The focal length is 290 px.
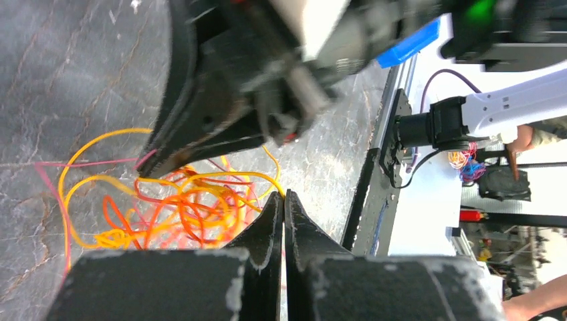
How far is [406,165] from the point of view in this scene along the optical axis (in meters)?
0.59

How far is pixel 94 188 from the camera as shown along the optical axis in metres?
0.19

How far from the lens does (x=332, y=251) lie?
74 mm

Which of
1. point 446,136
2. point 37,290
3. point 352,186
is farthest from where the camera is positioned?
point 446,136

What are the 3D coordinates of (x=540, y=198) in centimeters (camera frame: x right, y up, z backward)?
(306.6, -46.5, -345.7)

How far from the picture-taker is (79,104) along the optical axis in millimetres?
184

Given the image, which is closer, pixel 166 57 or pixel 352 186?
pixel 166 57

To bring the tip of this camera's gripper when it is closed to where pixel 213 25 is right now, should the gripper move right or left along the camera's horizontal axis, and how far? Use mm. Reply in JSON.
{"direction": "left", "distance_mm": 24}

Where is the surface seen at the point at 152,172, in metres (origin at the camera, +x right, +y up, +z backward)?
(-0.080, -0.007, -0.168)

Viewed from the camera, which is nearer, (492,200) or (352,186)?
(352,186)

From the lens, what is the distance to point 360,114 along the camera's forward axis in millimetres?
474

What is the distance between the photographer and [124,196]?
7.87 inches

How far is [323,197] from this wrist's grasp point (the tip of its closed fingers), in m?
0.24

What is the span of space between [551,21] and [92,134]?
0.27 metres

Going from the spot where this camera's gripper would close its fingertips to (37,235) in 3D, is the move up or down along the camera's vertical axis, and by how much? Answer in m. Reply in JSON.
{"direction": "down", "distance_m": 0.024}

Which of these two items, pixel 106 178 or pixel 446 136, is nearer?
pixel 106 178

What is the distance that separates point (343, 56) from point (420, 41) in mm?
406

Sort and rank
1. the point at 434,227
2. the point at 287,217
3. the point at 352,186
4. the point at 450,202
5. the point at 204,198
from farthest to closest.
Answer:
1. the point at 450,202
2. the point at 434,227
3. the point at 352,186
4. the point at 204,198
5. the point at 287,217

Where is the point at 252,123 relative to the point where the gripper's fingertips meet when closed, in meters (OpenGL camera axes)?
(-0.018, 0.040, -0.013)

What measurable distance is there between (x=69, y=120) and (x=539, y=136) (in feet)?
6.01

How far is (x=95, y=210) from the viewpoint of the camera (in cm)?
18.7

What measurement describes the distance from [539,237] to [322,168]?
496.5cm

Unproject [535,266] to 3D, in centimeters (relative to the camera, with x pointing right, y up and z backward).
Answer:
(339.6, -145.1, -390.5)

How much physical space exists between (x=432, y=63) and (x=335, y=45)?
0.77 metres

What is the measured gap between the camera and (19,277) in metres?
0.16

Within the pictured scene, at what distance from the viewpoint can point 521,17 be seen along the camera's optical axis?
0.460 ft

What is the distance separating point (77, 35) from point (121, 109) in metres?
0.05
